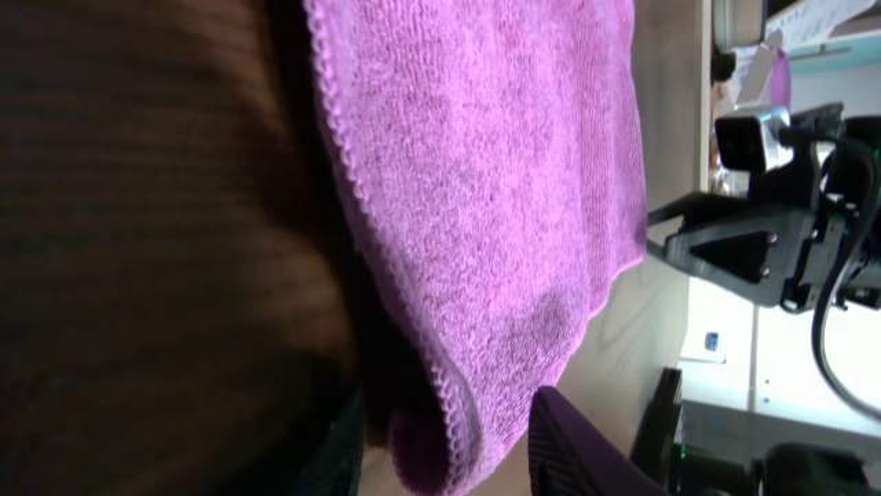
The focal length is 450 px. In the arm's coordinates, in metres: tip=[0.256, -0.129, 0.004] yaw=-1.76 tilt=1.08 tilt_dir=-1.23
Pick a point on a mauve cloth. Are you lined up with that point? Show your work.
Mauve cloth: pixel (478, 98)
Spot straight below the gripper: (370, 391)
Offset right in the picture ≈ 0.040 m
Offset up in the picture ≈ 0.080 m
Picture right, in the arm's axes = (cos(yaw), sin(yaw)) = (cos(-1.76), sin(-1.76)) = (-0.188, -0.982)
Picture up, in the arm's axes = (-sin(yaw), cos(yaw)) = (0.982, -0.188)
Move = offset right × picture right + offset up × picture up = 0.040 × (-0.188, -0.982) + 0.080 × (0.982, -0.188) = (0.071, -0.054) m
New position = tip + move = (0.256, -0.129) + (0.071, -0.054) = (0.327, -0.183) m
Distance to move = √(0.071² + (-0.054)²) = 0.089 m
Lined up (within 0.02 m)? 0.089 ≥ 0.02, so no
